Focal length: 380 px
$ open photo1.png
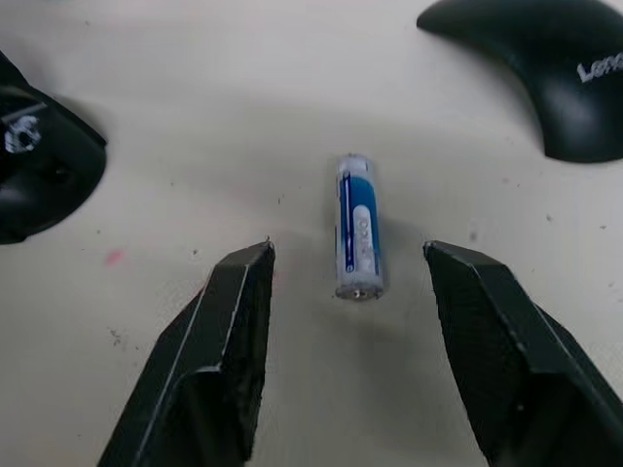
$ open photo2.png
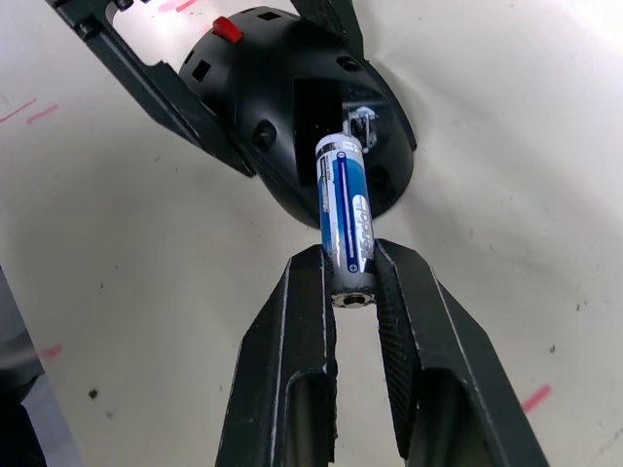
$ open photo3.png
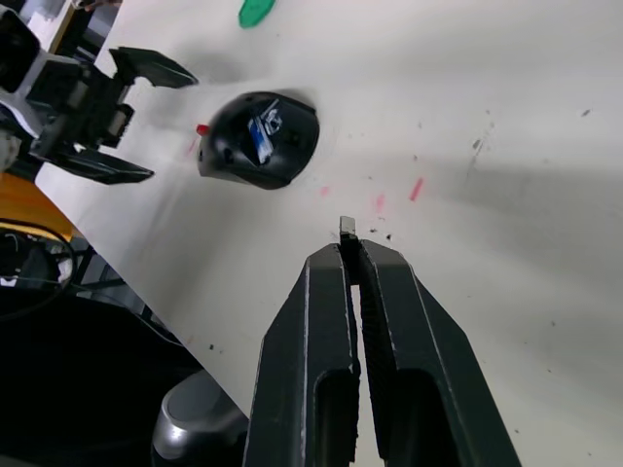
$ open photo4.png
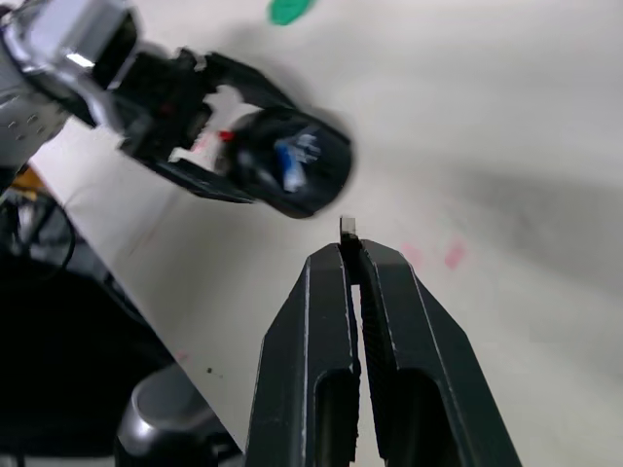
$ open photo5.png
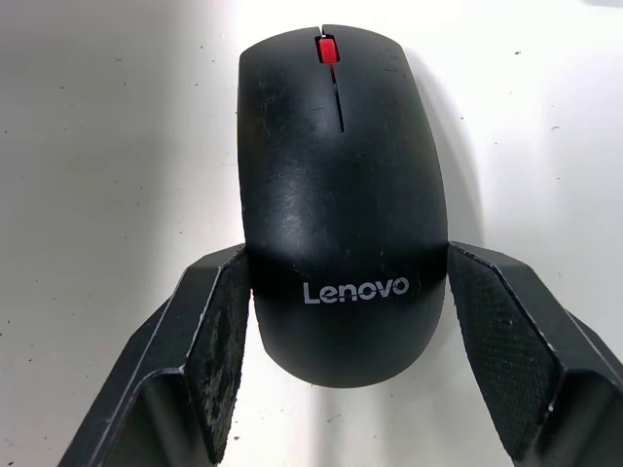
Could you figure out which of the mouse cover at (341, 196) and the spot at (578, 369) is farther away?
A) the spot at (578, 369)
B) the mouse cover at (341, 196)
B
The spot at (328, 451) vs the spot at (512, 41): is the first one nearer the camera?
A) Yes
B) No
A
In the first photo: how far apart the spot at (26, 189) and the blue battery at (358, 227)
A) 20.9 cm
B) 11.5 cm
B
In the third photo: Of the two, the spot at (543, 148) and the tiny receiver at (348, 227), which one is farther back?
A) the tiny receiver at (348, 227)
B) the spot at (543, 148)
B
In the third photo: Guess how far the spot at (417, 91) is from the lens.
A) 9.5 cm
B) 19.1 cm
B
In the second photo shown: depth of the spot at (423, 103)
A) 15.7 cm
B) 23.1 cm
A
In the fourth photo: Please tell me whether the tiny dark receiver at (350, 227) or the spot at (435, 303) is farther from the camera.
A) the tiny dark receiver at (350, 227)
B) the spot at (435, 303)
A
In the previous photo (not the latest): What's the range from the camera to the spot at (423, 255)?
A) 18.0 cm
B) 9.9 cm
A
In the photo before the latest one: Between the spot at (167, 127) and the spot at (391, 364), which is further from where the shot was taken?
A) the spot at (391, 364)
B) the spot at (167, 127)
B
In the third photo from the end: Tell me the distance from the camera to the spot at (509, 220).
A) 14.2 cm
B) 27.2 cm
A
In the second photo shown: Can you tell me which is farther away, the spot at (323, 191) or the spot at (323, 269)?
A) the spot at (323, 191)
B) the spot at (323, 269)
A
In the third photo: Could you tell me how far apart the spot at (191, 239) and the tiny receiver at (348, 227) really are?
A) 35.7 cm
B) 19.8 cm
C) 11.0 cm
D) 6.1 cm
B
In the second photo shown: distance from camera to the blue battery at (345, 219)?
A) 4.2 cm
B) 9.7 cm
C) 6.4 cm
B
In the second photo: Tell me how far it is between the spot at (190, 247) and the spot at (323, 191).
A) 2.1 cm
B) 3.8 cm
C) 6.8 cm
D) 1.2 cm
C
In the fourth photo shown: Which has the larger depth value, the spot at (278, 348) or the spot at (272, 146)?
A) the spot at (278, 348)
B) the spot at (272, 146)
B
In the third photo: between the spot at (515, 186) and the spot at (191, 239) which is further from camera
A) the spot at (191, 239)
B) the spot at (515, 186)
A
